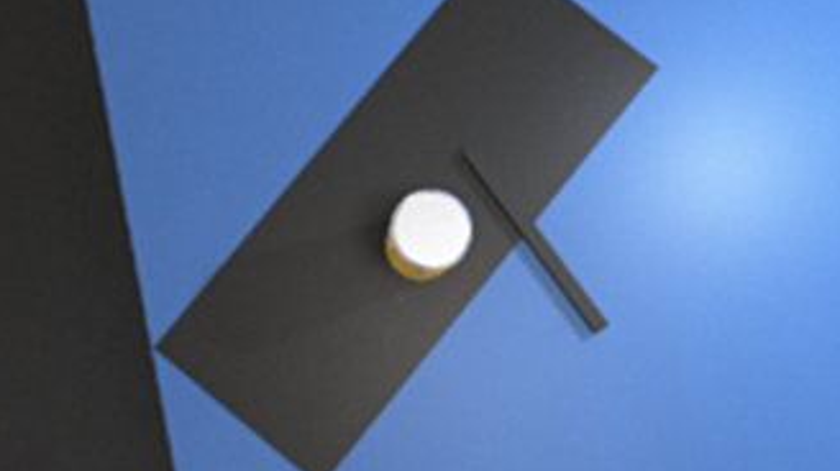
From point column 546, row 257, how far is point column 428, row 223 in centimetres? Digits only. 16.1
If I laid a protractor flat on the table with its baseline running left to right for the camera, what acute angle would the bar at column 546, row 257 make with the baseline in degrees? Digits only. 54
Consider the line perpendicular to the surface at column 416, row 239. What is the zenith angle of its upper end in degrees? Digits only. 1
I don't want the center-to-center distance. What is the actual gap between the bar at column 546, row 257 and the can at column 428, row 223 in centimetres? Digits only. 4.9
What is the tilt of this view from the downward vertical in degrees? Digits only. 8
